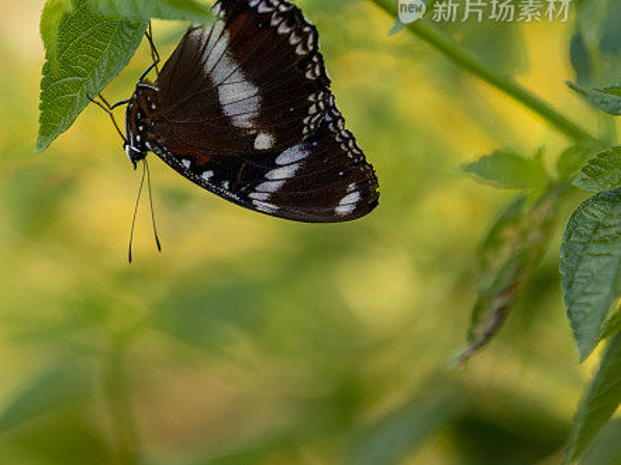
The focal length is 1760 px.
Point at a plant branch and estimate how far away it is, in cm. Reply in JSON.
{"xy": [389, 6], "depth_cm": 30.1}
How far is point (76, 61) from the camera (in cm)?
28.3
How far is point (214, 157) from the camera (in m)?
0.340
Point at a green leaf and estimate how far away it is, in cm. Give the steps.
Position in the image: (507, 264)
Endpoints: (461, 361), (548, 190)
Size in pixels = sqrt((548 - 461)**2 + (361 - 190)**2) = 192 px
Physical size ~ 3.5 cm
Distance from the camera = focal length * physical size / size in pixels = 1760 * 3.5 / 192 = 32.1 cm
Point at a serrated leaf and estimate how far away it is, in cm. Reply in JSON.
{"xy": [82, 64], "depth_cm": 28.3}
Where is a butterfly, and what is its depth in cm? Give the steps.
Position in the image: (252, 114)
Endpoints: (176, 47), (365, 213)
Size in pixels = sqrt((365 - 176)**2 + (213 - 47)**2) = 252 px
Physical size ~ 4.7 cm
Distance from the camera = focal length * physical size / size in pixels = 1760 * 4.7 / 252 = 32.8 cm
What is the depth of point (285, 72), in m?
0.318
